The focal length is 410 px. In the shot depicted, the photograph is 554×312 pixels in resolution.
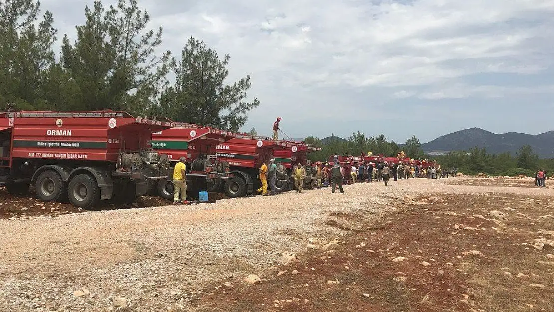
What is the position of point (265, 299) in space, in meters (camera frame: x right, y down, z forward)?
(-0.15, 1.78, 5.13)

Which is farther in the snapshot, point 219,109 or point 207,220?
point 219,109

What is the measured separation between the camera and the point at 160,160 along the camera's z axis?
13.1m

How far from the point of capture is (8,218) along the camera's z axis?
376 inches

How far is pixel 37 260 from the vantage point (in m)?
5.58

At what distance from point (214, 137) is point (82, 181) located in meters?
5.48

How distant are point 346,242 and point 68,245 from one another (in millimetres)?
5081

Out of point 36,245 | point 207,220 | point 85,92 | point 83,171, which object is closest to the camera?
point 36,245

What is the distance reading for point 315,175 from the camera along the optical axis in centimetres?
2295

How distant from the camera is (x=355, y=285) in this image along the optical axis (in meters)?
5.76

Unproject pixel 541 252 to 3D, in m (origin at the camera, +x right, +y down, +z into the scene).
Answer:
(5.15, 1.89, 8.02)

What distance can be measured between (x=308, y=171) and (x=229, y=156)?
5263 millimetres

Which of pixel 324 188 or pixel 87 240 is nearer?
pixel 87 240

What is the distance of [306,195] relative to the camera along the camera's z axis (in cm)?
1616

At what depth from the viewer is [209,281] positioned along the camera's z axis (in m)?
5.62

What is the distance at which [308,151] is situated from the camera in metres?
22.7

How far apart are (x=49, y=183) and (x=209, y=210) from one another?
5.35 m

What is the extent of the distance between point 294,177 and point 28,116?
10782 mm

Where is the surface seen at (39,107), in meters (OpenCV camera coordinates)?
(-11.52, -2.35, 19.97)

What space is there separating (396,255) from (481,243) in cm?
253

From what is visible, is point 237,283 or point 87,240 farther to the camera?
point 87,240

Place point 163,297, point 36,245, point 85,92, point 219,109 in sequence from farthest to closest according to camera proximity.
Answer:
point 219,109
point 85,92
point 36,245
point 163,297

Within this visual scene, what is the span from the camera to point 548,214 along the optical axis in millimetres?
14148
